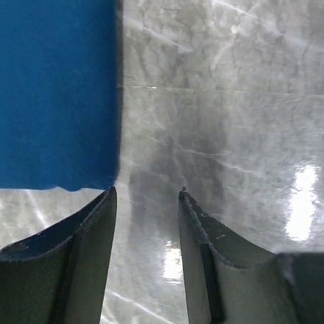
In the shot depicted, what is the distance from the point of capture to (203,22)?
0.154 m

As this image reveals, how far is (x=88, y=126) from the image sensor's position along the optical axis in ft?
0.553

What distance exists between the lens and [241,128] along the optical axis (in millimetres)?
155

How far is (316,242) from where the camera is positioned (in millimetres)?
151

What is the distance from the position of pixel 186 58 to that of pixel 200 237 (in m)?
0.107

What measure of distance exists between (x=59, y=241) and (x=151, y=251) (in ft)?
0.326

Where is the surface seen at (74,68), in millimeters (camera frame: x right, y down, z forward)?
(-51, -55, 166)

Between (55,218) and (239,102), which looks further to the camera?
(55,218)

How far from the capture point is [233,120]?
0.155 metres

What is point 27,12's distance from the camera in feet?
0.555

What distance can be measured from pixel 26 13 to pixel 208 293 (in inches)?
7.21

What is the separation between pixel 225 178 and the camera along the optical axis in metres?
0.159

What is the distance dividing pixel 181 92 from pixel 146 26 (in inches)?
1.69

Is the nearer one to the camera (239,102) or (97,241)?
(97,241)

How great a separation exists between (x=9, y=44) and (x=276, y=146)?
0.168 meters

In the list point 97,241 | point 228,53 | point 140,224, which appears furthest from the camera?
point 140,224

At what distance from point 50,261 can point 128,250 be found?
0.119 m

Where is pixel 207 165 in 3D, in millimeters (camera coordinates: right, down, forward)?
(25, 2, 161)

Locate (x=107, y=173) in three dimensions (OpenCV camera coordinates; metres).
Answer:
(-0.033, 0.007, 0.172)

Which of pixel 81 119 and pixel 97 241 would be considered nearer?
pixel 97 241

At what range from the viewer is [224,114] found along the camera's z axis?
0.512 feet

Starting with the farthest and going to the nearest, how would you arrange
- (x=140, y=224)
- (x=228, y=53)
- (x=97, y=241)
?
(x=140, y=224)
(x=228, y=53)
(x=97, y=241)

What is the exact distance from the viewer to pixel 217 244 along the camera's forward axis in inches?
3.18
